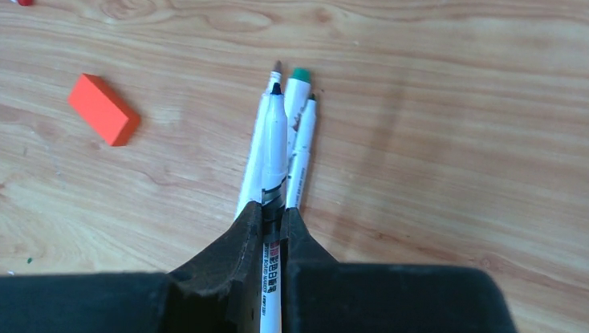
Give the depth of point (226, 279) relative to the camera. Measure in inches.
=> 2.8 inches
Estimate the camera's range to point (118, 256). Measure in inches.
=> 9.6 inches
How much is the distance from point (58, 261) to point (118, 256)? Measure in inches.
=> 2.4 inches
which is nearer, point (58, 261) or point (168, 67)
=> point (168, 67)
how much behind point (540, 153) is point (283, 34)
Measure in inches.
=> 1.3 inches
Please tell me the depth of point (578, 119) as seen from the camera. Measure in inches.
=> 6.5 inches
